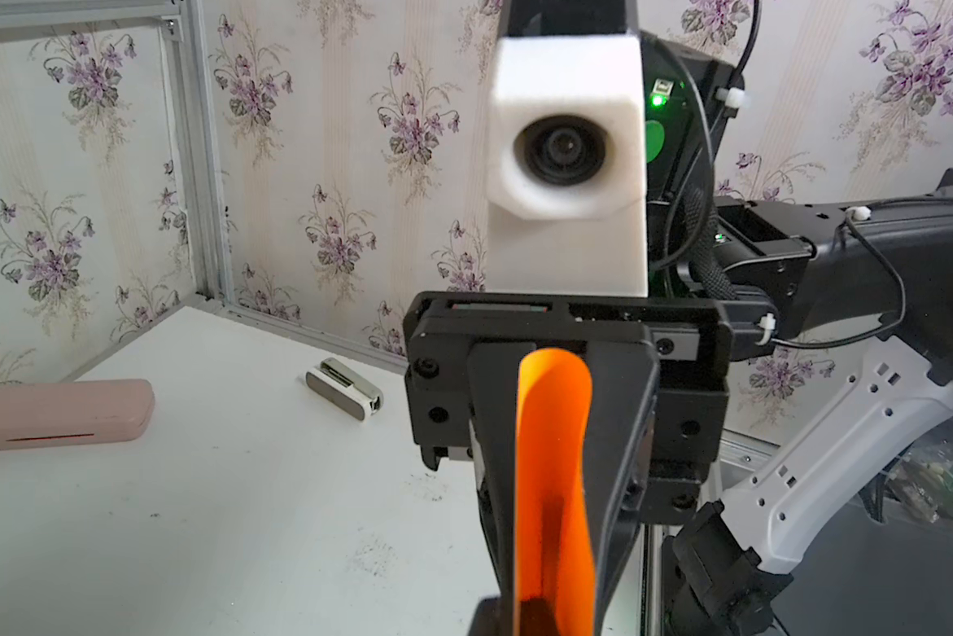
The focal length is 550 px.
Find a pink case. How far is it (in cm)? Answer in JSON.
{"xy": [87, 412], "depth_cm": 59.5}
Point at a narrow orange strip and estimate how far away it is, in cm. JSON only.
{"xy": [554, 554], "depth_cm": 9.3}
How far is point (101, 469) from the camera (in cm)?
57.3
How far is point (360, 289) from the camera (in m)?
0.861
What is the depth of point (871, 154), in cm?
61.7
